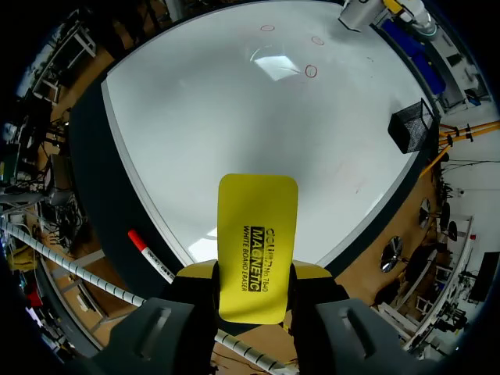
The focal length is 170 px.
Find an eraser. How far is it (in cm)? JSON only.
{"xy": [258, 245], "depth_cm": 9.0}
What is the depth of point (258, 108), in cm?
21.8
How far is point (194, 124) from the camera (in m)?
0.21
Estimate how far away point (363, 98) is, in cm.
23.5
